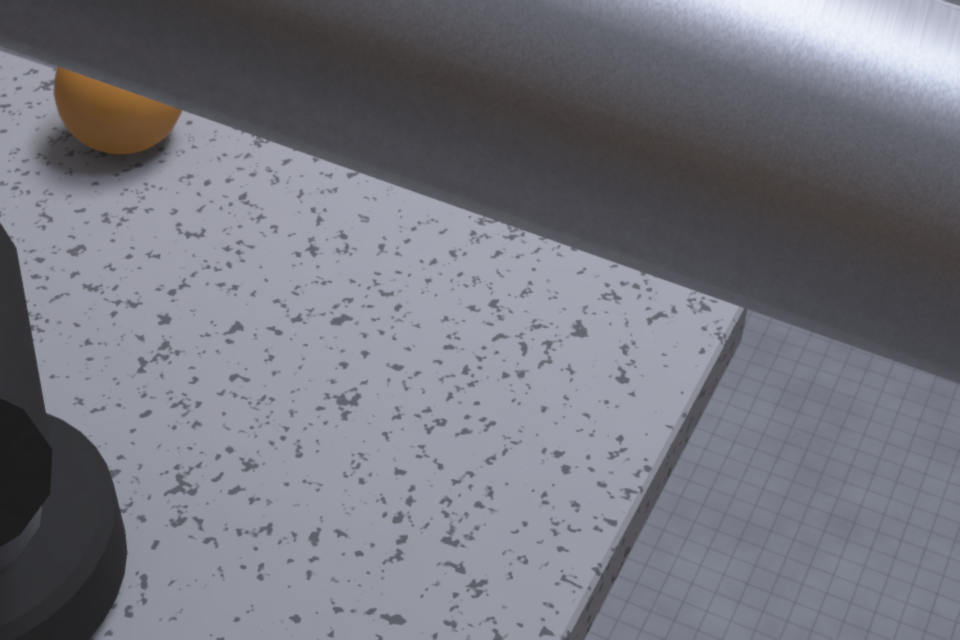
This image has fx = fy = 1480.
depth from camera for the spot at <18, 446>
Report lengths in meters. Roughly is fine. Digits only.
0.43
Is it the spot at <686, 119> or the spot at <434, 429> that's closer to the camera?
spot at <686, 119>
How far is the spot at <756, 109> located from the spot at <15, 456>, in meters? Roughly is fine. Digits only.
0.27
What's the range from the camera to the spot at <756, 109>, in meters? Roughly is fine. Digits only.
0.26
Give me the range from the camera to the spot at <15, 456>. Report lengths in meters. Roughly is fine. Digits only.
0.43
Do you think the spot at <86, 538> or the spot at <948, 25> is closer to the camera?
spot at <948, 25>
